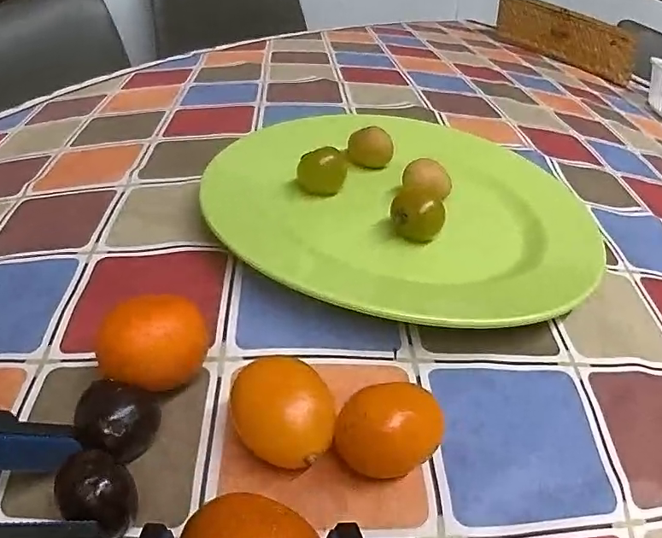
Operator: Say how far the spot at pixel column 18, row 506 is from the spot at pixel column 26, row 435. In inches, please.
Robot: 1.3
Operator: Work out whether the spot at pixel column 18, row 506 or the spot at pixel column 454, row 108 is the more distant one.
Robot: spot at pixel column 454, row 108
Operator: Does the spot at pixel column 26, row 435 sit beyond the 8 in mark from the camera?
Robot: Nope.
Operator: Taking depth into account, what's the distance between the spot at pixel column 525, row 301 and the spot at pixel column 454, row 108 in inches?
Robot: 12.4
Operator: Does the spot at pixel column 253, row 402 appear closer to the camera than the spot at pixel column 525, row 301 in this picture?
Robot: Yep.
